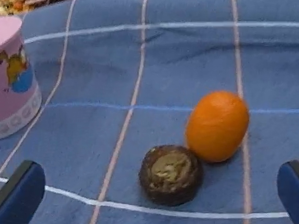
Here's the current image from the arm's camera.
Where along the depth axis is the orange located at 217,127, counting from the camera?
(a) 16.4 centimetres
(b) 34.1 centimetres
(c) 7.9 centimetres
(d) 70.6 centimetres
(a)
Width of the dark brown fruit located at 171,175 greater than 8.4 centimetres?
(a) No
(b) Yes
(a)
How much is the distance from the orange located at 217,127 to the dark brown fruit located at 171,175?
(a) 5.6 centimetres
(b) 2.7 centimetres
(c) 3.9 centimetres
(c)
